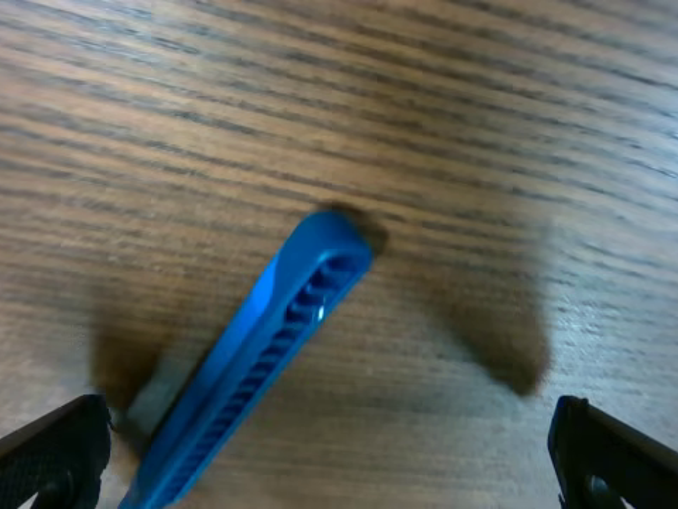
what is distance of the blue razor seen at (318, 267) to the camera
[1] 7 cm [2] 3 cm
Answer:
1
up/down in my cam frame to face the blue razor seen at (318, 267)
[1] down [2] up
Answer:
2
